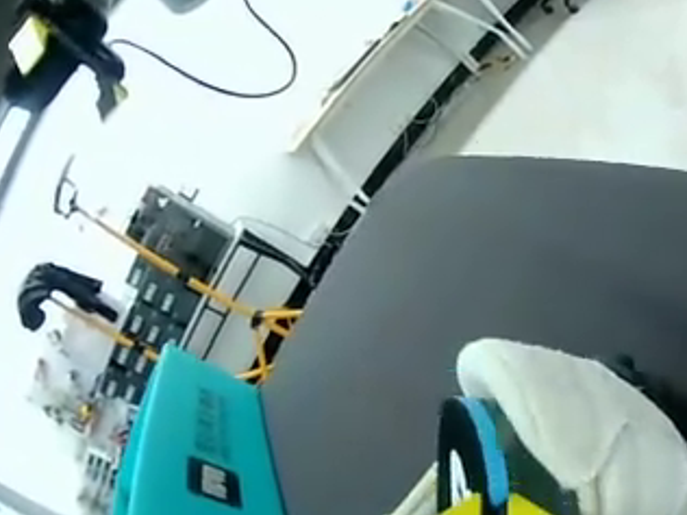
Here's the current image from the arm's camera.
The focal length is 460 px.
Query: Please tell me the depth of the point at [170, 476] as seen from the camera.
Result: 359 mm
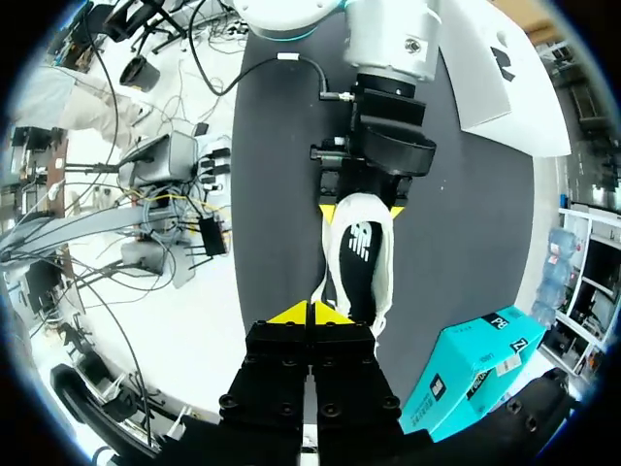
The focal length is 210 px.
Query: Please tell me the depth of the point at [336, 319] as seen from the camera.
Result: 93 mm
